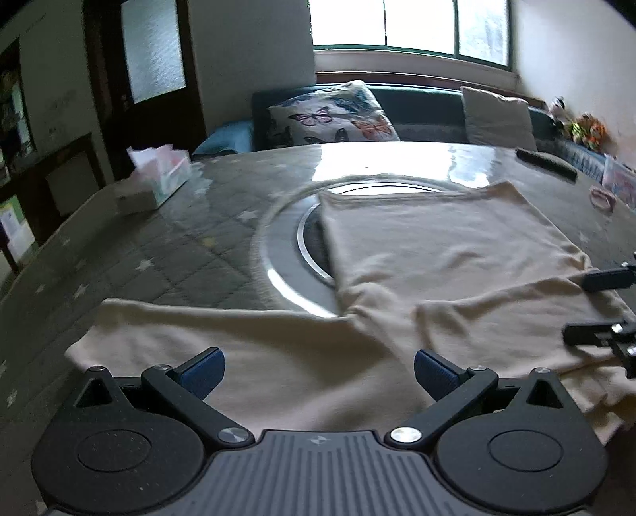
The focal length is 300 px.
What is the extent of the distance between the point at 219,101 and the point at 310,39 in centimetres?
72.5

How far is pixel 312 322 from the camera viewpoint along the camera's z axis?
0.189 meters

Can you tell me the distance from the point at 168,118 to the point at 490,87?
2.742 m

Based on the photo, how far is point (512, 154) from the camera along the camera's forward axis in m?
0.534

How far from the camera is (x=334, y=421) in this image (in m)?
0.145

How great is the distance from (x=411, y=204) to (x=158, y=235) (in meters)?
0.312

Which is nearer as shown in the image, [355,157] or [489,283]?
[489,283]

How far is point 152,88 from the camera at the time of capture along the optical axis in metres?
1.707

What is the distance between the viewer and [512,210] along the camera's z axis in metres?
0.318

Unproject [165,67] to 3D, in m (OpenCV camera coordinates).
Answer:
(-1.193, -1.639, 1.615)

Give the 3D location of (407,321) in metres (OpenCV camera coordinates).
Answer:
(0.059, 0.028, 0.194)

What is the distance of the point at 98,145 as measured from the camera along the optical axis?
163.0 cm

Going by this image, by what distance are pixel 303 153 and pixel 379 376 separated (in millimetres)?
467

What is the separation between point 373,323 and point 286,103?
1613 mm

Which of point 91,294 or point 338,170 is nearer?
point 91,294

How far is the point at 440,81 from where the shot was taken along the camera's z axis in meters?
1.839

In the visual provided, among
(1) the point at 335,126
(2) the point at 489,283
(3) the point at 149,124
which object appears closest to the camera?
(2) the point at 489,283

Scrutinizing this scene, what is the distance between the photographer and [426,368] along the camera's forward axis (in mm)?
122

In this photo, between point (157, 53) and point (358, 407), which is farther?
point (157, 53)

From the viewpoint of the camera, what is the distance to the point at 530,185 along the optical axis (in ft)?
1.306

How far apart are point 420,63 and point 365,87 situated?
1122mm

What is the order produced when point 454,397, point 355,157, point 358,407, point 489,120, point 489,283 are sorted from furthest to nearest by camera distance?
point 489,120
point 355,157
point 489,283
point 358,407
point 454,397

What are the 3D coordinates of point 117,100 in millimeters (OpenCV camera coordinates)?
(-1611, -1425, 1615)
